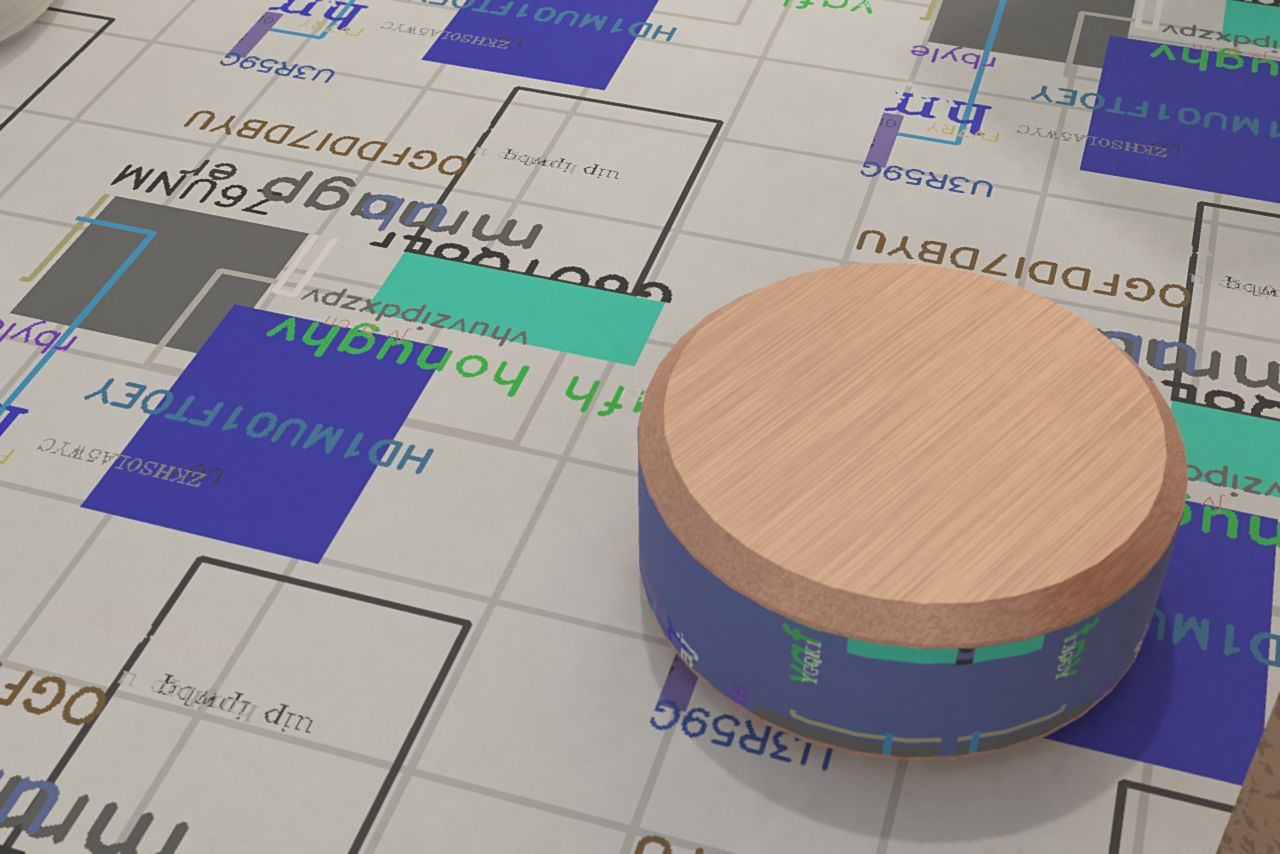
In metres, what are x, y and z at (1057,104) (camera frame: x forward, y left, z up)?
(0.397, -0.095, 0.074)

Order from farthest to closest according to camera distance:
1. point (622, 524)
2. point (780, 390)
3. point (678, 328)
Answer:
1. point (678, 328)
2. point (622, 524)
3. point (780, 390)

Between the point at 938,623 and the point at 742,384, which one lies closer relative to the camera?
the point at 938,623

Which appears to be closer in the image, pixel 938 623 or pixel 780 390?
pixel 938 623

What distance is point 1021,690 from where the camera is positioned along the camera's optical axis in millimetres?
251

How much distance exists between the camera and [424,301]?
346mm

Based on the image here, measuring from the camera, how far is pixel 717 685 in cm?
26.8

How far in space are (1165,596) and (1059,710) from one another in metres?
0.040

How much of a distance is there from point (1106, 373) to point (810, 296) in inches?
1.96

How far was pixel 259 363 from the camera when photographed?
333mm

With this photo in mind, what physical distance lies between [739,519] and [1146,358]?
0.117m

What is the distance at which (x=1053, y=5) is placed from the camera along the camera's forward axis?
0.429m

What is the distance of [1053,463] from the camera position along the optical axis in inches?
10.30

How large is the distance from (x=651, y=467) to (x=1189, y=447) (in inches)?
4.30

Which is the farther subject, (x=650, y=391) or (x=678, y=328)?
(x=678, y=328)

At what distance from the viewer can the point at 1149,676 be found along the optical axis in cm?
27.6

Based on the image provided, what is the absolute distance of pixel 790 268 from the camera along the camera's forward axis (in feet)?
1.159

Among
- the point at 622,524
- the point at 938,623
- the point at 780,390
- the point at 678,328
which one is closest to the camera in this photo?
the point at 938,623

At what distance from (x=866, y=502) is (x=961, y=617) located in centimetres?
2.4

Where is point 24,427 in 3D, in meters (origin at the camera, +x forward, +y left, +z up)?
(0.320, 0.113, 0.000)

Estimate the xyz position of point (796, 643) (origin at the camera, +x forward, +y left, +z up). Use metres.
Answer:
(0.249, -0.022, -0.031)

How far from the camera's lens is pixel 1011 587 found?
244mm

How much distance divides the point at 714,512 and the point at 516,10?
0.213m
